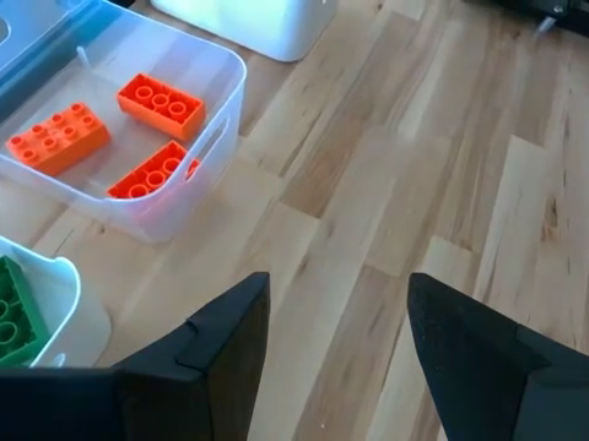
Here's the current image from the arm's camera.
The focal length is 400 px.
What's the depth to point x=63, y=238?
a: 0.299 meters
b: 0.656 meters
a: 0.299 meters
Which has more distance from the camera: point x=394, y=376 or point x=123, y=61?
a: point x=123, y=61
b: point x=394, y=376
a: point x=123, y=61
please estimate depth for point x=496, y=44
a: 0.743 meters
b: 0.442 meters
b: 0.442 meters
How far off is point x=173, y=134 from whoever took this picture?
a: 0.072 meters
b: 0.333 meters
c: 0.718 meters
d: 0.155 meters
b: 0.333 meters
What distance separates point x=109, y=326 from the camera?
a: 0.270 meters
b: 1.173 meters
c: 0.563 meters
a: 0.270 meters
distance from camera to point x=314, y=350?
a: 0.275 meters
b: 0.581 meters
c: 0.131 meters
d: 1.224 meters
a: 0.275 meters
